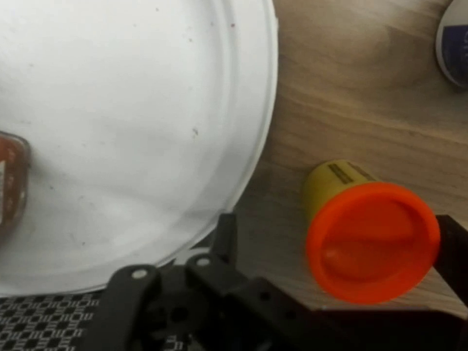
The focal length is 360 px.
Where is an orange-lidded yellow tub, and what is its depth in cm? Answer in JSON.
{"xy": [375, 241], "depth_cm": 14.3}
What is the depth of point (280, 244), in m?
0.19
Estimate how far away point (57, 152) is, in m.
0.17
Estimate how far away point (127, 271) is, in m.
0.11
